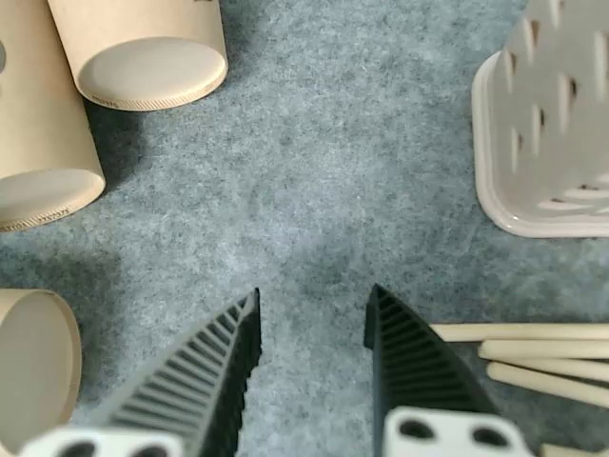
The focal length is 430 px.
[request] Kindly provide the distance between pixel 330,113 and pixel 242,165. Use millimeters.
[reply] 38 mm
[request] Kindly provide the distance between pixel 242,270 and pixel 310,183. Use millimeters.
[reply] 41 mm
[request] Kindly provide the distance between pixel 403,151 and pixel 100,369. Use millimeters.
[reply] 139 mm
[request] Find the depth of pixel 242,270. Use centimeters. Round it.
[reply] 16 cm
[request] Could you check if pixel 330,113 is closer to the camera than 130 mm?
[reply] no
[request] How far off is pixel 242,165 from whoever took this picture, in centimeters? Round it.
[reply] 16 cm
